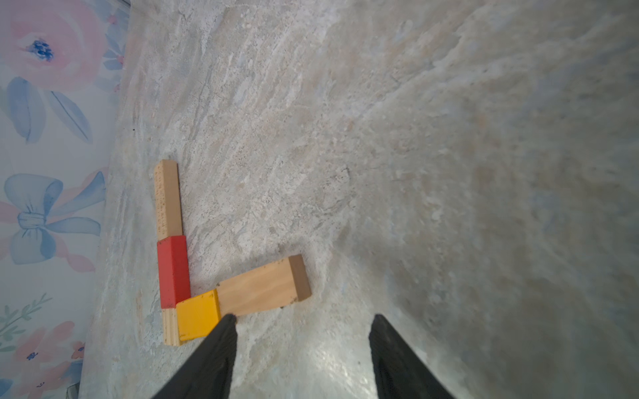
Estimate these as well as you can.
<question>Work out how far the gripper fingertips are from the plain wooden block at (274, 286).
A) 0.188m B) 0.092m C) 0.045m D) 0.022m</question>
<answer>C</answer>
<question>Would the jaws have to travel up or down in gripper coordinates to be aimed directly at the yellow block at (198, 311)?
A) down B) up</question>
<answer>A</answer>
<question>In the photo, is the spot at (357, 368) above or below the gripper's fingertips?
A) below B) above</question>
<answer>A</answer>
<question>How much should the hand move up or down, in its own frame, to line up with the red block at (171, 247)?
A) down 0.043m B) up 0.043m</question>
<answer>A</answer>
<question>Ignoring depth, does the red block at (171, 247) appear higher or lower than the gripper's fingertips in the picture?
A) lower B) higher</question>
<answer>B</answer>
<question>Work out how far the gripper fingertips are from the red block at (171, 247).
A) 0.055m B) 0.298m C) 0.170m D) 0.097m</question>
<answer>C</answer>
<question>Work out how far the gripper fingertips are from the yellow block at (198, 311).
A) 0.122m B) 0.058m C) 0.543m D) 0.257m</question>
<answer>A</answer>
